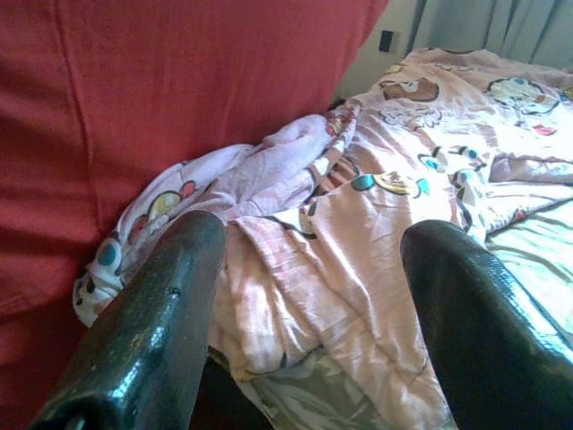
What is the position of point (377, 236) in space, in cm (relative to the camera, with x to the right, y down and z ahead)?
(11.9, 2.5, 46.5)

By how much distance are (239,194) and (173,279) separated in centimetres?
48.4

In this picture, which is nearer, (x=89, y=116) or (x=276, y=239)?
(x=89, y=116)

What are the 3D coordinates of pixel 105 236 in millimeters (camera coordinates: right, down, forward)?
(-245, 27, 494)

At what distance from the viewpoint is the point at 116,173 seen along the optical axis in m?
0.455

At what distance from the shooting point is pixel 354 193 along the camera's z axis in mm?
499

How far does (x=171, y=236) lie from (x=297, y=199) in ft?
1.527

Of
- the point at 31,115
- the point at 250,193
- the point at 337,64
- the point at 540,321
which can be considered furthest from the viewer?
the point at 337,64

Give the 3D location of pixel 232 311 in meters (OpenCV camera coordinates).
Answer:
(-0.063, 0.114, 0.436)

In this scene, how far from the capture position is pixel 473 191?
56.0cm

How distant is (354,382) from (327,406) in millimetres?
73

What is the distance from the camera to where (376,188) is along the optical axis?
494mm

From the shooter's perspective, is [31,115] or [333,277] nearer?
[31,115]

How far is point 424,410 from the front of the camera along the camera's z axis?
369 millimetres

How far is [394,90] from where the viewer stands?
0.967 meters

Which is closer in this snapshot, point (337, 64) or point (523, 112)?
point (337, 64)

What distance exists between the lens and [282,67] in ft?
1.919

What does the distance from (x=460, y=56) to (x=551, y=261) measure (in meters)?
0.885

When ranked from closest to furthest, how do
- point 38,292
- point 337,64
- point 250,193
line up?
point 38,292 < point 250,193 < point 337,64

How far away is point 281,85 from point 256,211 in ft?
0.829

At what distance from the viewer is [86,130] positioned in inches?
14.22

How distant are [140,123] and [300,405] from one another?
40.8 cm

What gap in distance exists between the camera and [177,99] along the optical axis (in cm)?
46.0
